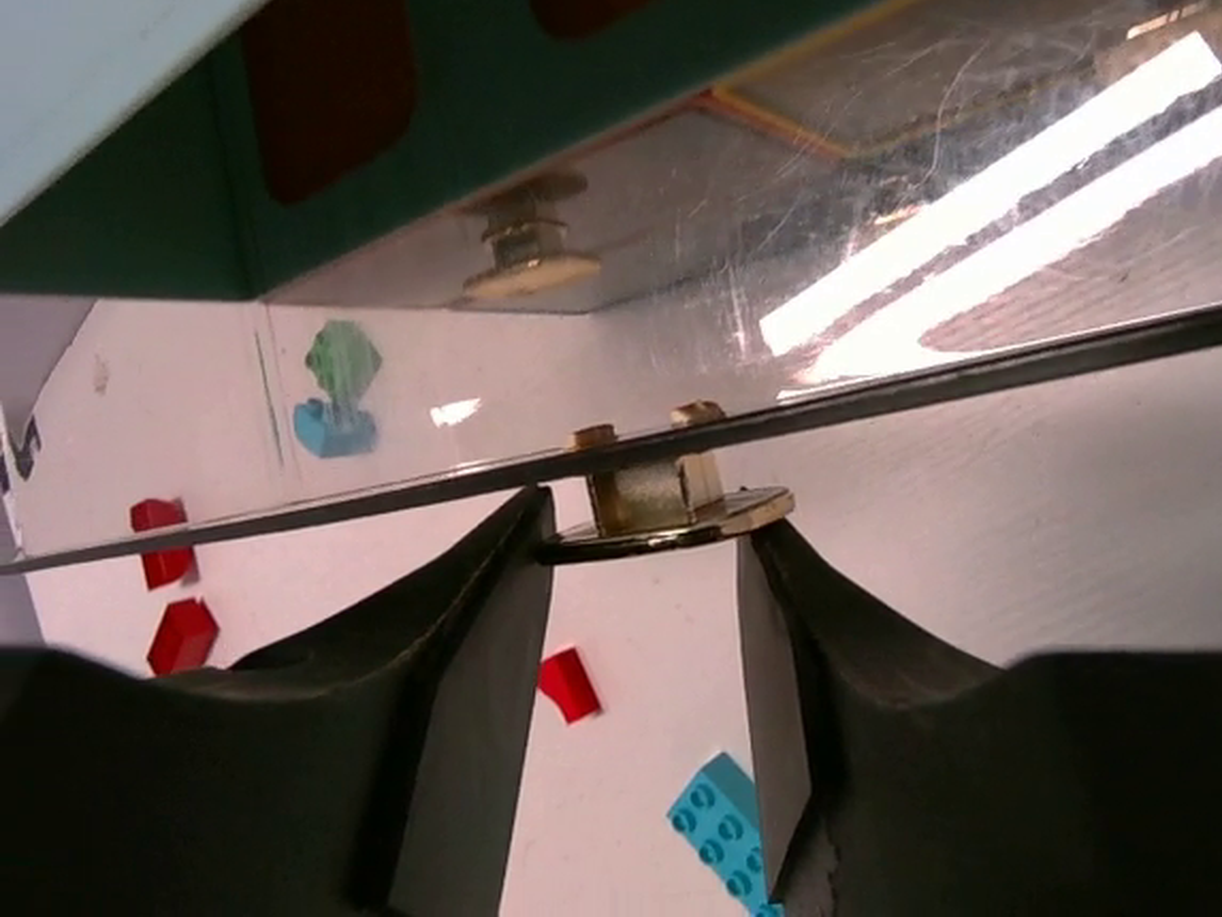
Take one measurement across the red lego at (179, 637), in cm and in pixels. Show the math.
Actual span ≈ 4.0 cm
Edge pixels: (159, 629), (211, 650)
Apparent span = √((211 - 159)² + (650 - 629)²) = 56 px
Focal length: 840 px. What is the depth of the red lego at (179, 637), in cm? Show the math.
Distance = focal length · actual span / apparent span = 840 · 4.0 / 56 = 60.0 cm
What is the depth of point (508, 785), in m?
0.109
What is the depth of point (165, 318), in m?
0.605
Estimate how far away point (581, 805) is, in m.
0.404
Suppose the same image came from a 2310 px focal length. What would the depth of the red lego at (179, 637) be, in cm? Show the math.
Distance = focal length · actual span / apparent span = 2310 · 4.0 / 56 = 165.0 cm
